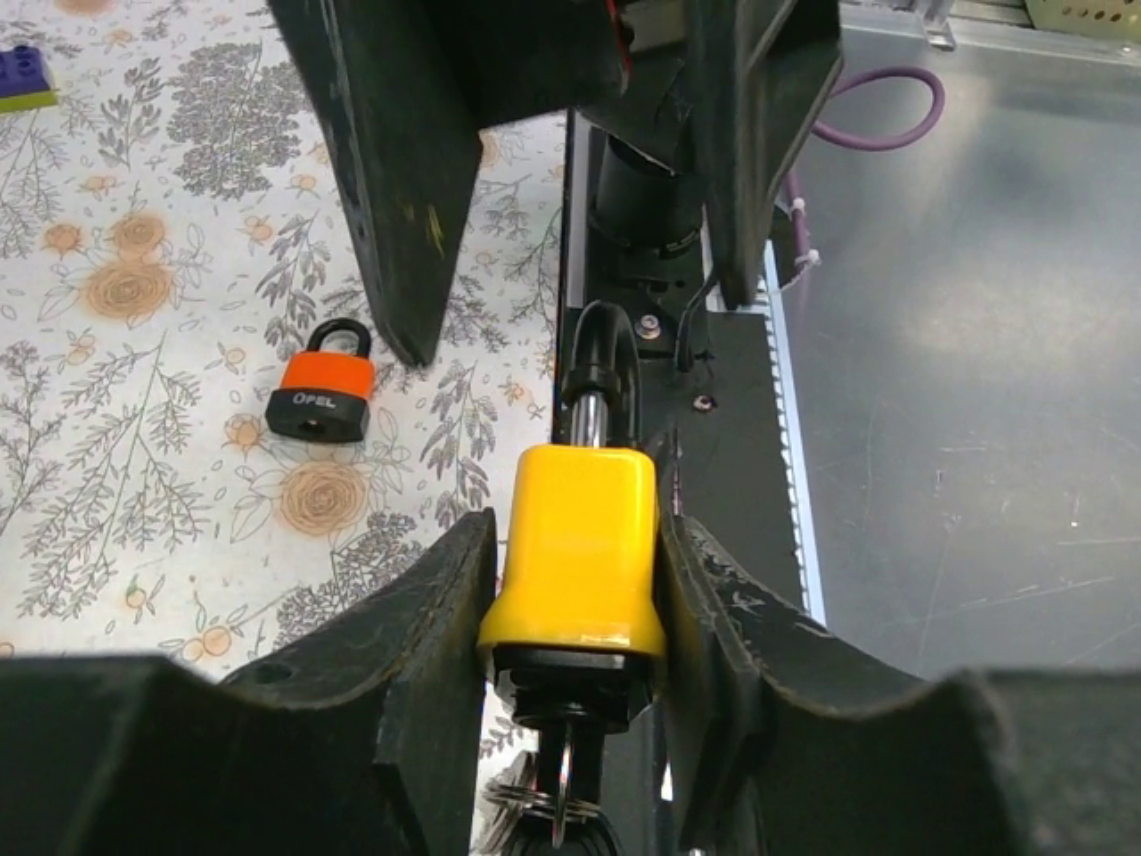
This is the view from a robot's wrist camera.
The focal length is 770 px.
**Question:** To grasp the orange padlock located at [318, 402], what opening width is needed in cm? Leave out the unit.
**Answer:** 4.3

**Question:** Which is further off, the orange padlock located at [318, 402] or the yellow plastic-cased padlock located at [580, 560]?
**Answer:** orange padlock

